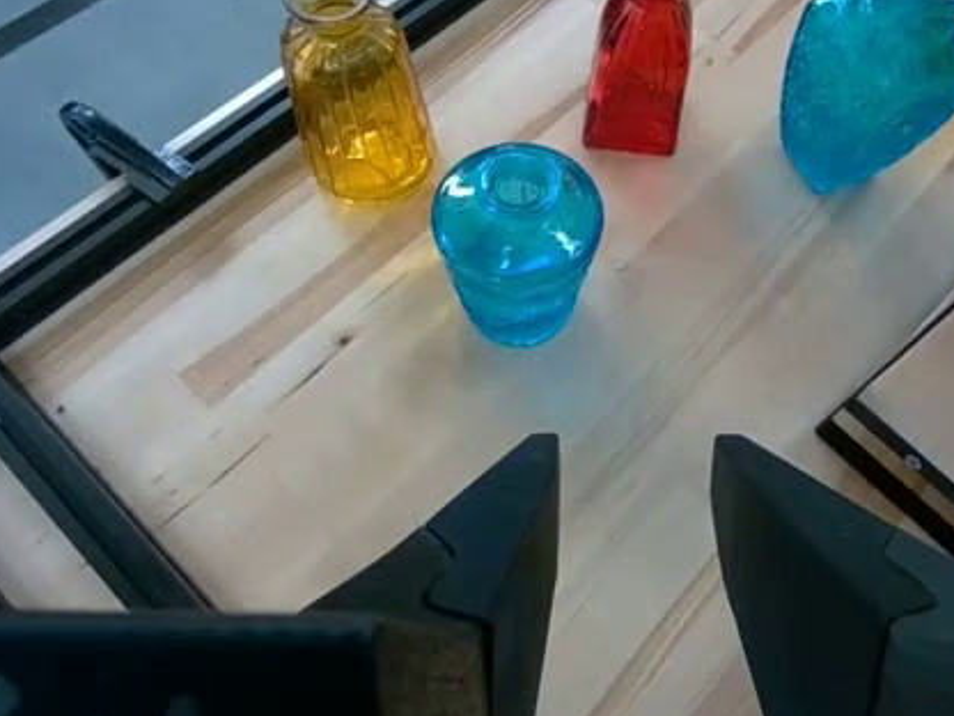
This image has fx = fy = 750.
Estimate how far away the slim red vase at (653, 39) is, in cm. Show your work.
Physical span ≈ 4.6 cm
Opposite edges: (598, 30), (691, 46)
Span in the image = √((691 − 598)² + (46 − 30)²) = 94 px
Distance = focal length × physical span ÷ span in the image = 750 × 4.6 ÷ 94 = 36.7 cm
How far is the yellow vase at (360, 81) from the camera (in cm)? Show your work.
Physical span ≈ 5.5 cm
Opposite edges: (292, 101), (411, 67)
Span in the image = √((411 − 292)² + (101 − 67)²) = 124 px
Distance = focal length × physical span ÷ span in the image = 750 × 5.5 ÷ 124 = 33.3 cm
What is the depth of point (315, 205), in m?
0.387
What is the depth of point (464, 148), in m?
0.408
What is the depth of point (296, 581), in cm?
31.1
